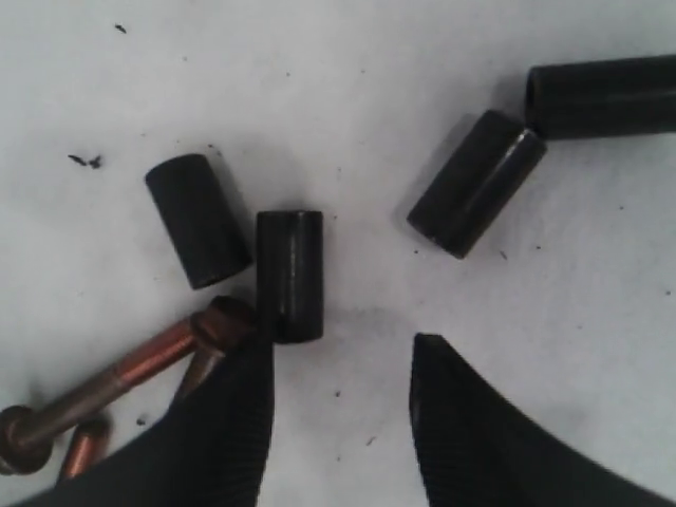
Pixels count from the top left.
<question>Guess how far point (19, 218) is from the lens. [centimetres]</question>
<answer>17.6 centimetres.</answer>
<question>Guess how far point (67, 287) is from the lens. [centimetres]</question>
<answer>17.3 centimetres.</answer>
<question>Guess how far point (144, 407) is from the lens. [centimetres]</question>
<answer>16.8 centimetres.</answer>
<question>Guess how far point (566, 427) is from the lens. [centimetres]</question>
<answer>14.3 centimetres.</answer>
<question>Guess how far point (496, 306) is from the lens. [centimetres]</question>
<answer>14.6 centimetres.</answer>
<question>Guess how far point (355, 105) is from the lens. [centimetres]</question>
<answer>15.3 centimetres.</answer>
